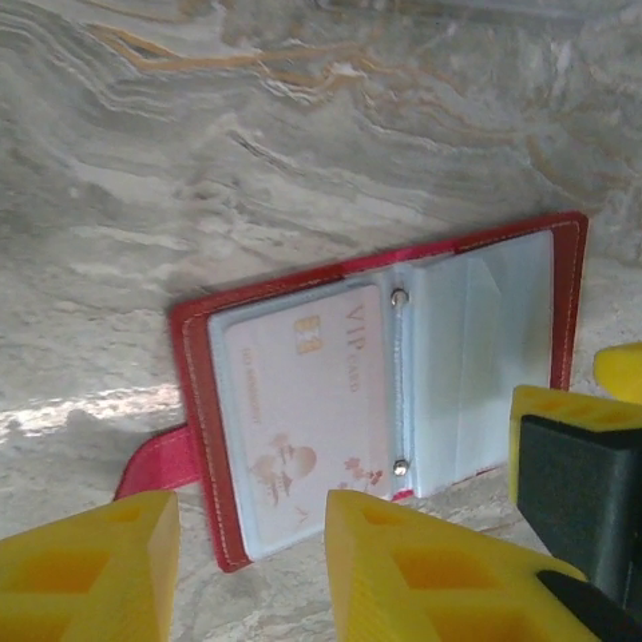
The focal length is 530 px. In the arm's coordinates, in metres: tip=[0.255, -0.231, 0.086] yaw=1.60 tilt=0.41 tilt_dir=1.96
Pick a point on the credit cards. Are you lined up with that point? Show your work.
Credit cards: pixel (305, 415)
Spot straight below the gripper: (159, 369)
Gap right in the image ≈ 0.046 m
Gap up in the image ≈ -0.021 m
Image right, in the arm's axes = (cos(yaw), sin(yaw)) = (cos(1.60), sin(1.60)) = (-0.029, 1.000)
Image up, in the arm's axes = (-sin(yaw), cos(yaw)) = (-1.000, -0.029)
Move = gap right * image right + gap up * image up = 0.046 * (-0.029, 1.000) + (-0.021) * (-1.000, -0.029) = (0.020, 0.047) m
New position = tip + move = (0.255, -0.231) + (0.020, 0.047) = (0.275, -0.184) m
Distance to move = sqrt(0.020^2 + 0.047^2) = 0.051 m
Lined up (within 0.02 m)? 0.051 >= 0.02, so no
